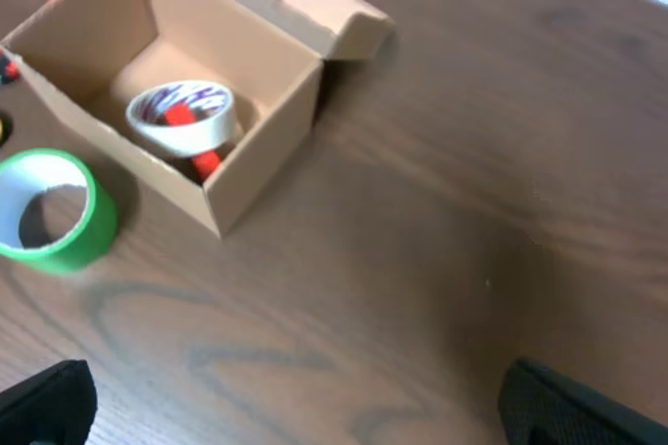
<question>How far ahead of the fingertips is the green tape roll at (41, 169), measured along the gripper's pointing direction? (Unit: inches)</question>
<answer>10.4in.</answer>
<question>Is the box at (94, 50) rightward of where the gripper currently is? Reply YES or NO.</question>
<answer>NO.</answer>
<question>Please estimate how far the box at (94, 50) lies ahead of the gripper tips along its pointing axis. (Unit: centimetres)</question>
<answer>32.9cm.</answer>
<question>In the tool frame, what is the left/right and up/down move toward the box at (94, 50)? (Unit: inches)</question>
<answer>Left: 6.9in, up: 2.5in.</answer>
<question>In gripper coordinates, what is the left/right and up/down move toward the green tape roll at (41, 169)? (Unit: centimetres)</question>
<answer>Left: 20.7cm, down: 2.4cm.</answer>
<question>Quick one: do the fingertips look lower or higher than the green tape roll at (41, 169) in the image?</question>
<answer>Lower.</answer>
